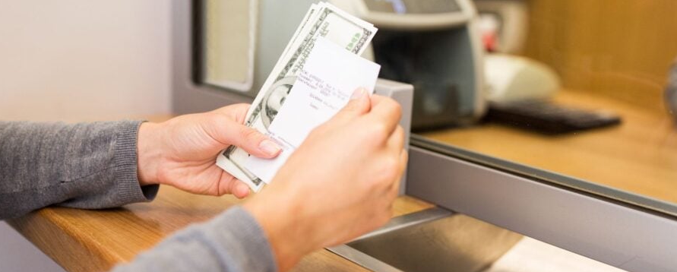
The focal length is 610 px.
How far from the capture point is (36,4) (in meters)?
0.96

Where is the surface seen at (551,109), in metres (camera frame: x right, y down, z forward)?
(0.43, -0.05, 1.23)

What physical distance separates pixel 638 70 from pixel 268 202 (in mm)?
1314

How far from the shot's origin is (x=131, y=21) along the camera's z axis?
42.9 inches

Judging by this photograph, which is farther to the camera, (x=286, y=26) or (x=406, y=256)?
(x=286, y=26)

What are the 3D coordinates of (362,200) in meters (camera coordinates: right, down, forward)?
(0.02, 0.05, 0.46)

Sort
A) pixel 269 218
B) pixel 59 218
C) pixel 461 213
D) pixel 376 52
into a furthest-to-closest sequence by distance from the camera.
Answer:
pixel 376 52 → pixel 461 213 → pixel 59 218 → pixel 269 218

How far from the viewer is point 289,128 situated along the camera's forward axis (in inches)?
22.7

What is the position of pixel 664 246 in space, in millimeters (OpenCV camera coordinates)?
(317, 107, 595)

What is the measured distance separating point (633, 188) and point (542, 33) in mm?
911

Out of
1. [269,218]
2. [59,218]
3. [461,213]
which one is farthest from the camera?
[461,213]

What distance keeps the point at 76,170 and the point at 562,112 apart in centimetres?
95

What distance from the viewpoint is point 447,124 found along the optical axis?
3.56 ft

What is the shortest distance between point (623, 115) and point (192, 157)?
1.07 m

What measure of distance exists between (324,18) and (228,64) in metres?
0.55

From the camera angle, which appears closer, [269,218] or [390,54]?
[269,218]

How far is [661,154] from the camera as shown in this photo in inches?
43.8

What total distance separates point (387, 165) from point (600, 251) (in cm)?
31

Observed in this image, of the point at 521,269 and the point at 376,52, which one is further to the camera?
the point at 376,52

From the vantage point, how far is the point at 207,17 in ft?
3.71

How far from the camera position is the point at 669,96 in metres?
1.27

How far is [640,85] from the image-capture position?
4.70ft

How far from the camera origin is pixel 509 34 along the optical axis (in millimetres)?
1614
